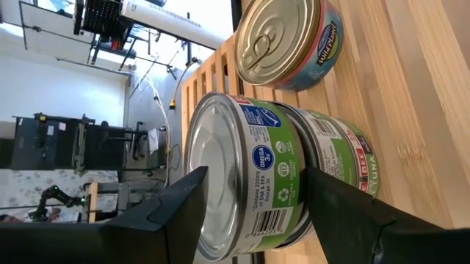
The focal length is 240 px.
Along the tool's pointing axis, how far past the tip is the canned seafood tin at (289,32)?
approx. 0.090m
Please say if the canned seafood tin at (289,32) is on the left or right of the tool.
right
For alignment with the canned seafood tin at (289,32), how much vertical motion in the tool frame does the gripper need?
up: 0.066m
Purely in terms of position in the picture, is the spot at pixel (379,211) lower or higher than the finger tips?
lower
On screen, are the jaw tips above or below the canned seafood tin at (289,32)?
below
